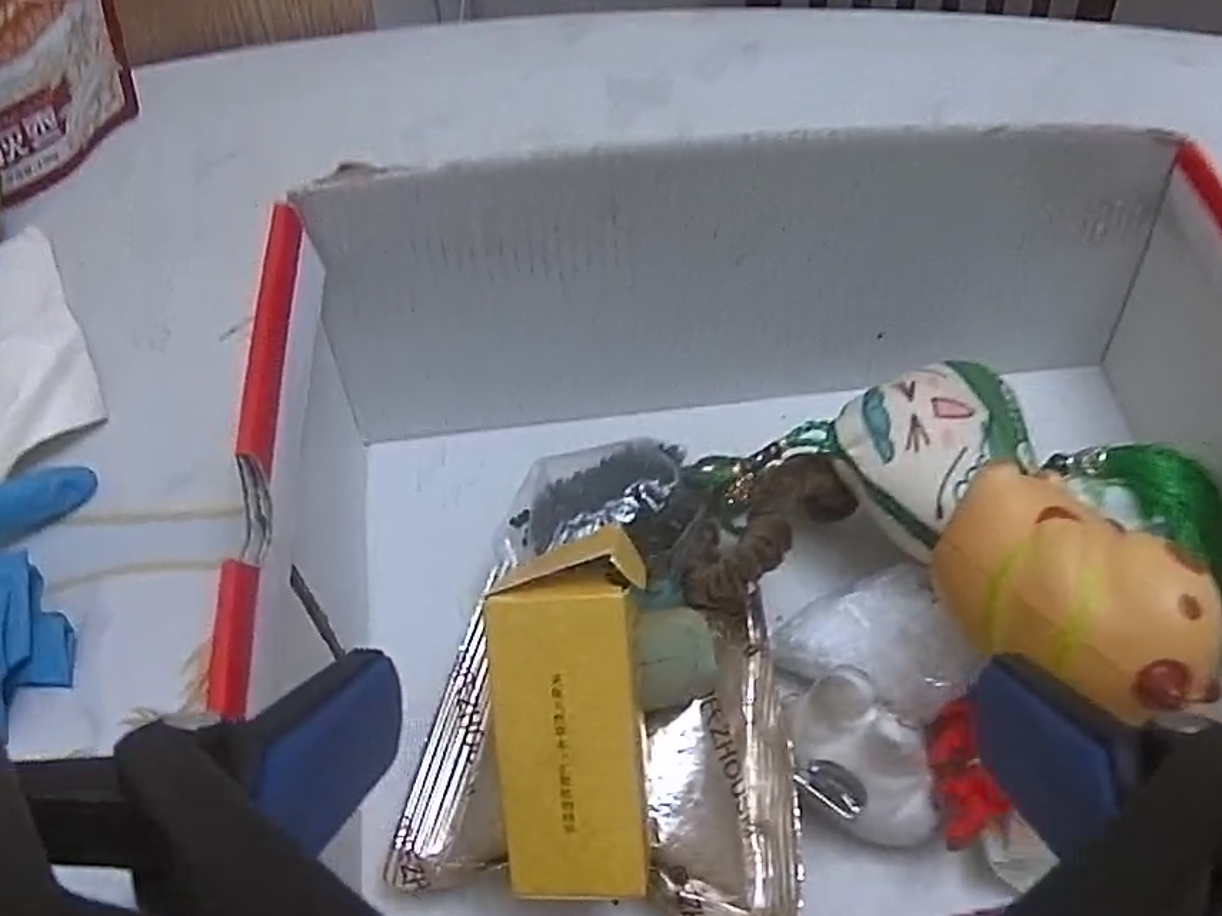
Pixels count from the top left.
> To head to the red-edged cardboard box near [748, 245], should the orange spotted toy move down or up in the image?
up
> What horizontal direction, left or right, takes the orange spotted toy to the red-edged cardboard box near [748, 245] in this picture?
left
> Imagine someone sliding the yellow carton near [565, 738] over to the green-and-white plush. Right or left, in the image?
right
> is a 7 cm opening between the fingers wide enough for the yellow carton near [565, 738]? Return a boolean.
True
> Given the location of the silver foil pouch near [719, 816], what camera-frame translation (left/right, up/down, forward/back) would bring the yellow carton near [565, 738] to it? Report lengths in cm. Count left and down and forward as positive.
(-3.3, +3.2, +3.8)
